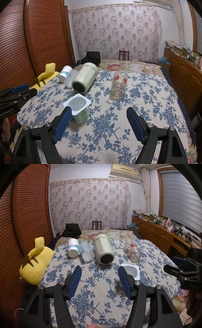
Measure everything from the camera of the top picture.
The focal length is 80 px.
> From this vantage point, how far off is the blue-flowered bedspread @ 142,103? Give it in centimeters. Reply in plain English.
The distance between the lens and the blue-flowered bedspread @ 142,103 is 26.2 cm.
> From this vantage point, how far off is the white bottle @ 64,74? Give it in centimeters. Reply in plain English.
The distance between the lens and the white bottle @ 64,74 is 41.3 cm.
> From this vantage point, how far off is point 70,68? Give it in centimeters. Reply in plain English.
The distance between the lens and point 70,68 is 45.6 cm.
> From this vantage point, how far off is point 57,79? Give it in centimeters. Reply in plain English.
The distance between the lens and point 57,79 is 47.2 cm.
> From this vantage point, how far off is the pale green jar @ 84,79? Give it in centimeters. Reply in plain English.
The distance between the lens and the pale green jar @ 84,79 is 31.5 cm.
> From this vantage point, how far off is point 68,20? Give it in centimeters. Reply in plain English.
The distance between the lens and point 68,20 is 166.4 cm.
